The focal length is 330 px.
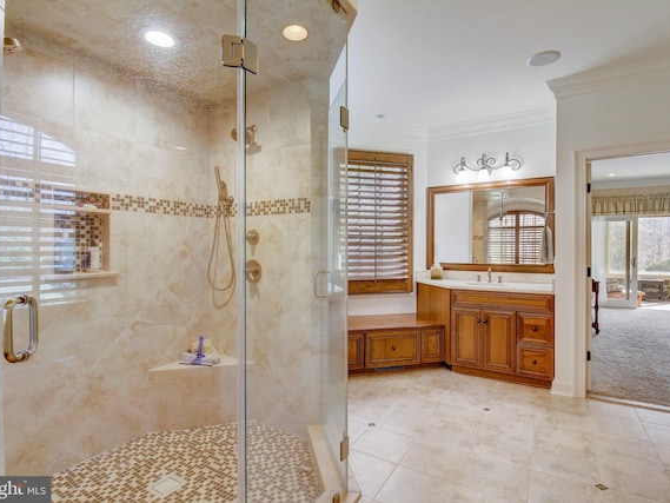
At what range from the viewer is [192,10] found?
1.82 m

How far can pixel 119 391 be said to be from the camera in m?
2.18

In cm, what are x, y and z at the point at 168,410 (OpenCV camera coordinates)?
(-112, 108, 228)

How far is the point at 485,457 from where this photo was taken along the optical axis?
191cm

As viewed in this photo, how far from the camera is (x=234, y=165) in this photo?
8.19 ft

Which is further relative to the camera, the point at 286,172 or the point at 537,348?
the point at 537,348

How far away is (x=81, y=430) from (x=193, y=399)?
604mm

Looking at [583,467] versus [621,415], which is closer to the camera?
[583,467]

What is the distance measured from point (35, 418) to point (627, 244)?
9.37 m

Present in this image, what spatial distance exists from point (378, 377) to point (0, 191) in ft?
9.77

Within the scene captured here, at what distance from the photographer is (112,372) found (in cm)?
216

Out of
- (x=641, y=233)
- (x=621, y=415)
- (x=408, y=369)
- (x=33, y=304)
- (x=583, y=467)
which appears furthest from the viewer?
(x=641, y=233)

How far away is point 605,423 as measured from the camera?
7.46ft

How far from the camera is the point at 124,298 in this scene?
2245mm

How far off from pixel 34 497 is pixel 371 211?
316cm

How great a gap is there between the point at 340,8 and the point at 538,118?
2.61 m

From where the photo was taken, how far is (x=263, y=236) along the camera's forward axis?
2.15 metres

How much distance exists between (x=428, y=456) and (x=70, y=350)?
220 cm

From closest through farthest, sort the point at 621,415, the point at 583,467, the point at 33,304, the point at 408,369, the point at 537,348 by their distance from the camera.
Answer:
the point at 33,304 < the point at 583,467 < the point at 621,415 < the point at 537,348 < the point at 408,369

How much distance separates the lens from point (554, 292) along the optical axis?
2.81 m

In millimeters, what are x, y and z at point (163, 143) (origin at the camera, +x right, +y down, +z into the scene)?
(-1239, -783, 2433)

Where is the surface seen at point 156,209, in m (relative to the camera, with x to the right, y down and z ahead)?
(-1.27, -0.30, 2.40)

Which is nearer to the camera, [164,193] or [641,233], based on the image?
[164,193]
